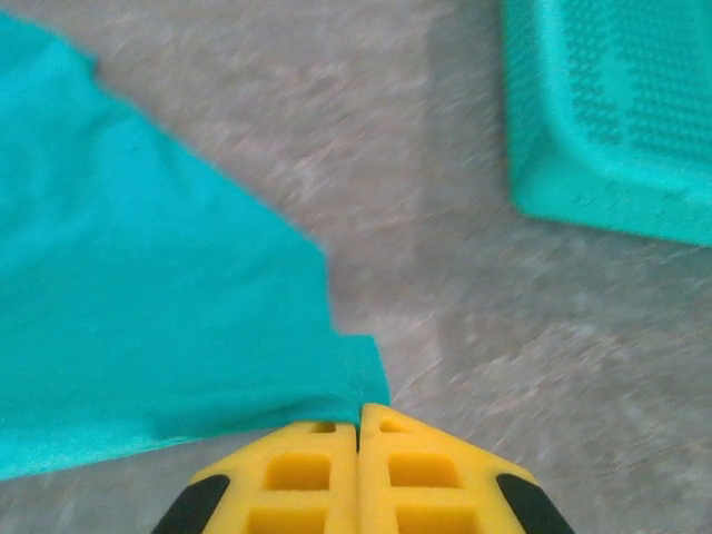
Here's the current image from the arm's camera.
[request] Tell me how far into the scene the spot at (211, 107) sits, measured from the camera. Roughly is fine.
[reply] 284 millimetres from the camera.
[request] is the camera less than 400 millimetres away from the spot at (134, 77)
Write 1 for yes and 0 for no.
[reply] 1
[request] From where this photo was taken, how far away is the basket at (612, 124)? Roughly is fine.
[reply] It's about 329 millimetres away.
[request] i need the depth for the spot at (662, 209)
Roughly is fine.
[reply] Approximately 224 millimetres.
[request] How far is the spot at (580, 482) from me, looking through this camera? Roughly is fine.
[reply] Looks like 236 millimetres.
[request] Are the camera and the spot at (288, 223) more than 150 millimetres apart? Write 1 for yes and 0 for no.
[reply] 1
